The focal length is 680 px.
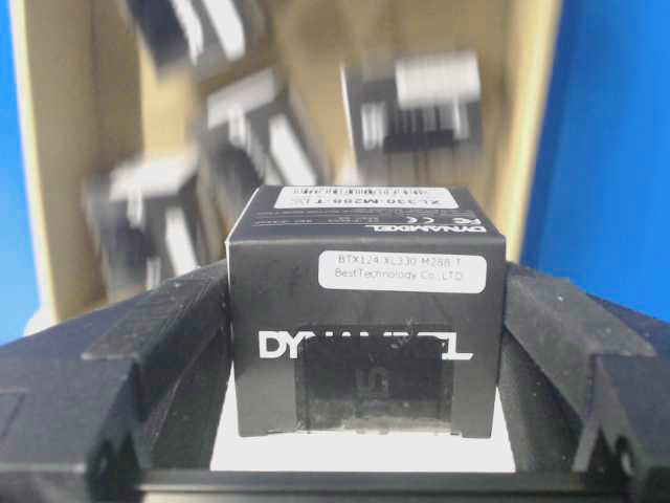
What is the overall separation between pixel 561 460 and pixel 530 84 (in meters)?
0.20

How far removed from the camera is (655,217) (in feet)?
1.19

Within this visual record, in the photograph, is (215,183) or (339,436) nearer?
(339,436)

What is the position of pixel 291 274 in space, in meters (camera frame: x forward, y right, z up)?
(0.130, -0.007, -0.002)

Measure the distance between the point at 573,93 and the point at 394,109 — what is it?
0.11 m

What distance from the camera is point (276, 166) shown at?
0.32 m

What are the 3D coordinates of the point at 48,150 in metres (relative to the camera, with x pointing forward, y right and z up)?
(0.307, -0.127, 0.050)

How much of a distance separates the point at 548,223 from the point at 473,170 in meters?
0.05

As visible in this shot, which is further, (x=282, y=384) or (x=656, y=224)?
(x=656, y=224)

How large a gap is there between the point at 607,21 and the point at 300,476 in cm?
32.3

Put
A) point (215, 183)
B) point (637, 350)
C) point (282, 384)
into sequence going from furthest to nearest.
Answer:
point (215, 183)
point (282, 384)
point (637, 350)

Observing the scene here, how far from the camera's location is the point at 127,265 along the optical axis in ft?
1.11

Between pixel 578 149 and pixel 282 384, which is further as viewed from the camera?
pixel 578 149

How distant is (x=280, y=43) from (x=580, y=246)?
0.19 meters

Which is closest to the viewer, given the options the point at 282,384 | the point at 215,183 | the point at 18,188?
the point at 282,384

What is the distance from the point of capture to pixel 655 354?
0.303 feet

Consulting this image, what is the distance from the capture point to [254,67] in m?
0.35

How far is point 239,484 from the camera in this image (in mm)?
74

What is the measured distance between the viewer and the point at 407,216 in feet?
0.47

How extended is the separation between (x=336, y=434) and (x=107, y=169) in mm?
273

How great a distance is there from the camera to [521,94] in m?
0.29

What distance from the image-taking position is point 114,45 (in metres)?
0.35

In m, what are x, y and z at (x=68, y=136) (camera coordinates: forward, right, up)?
(0.326, -0.126, 0.060)
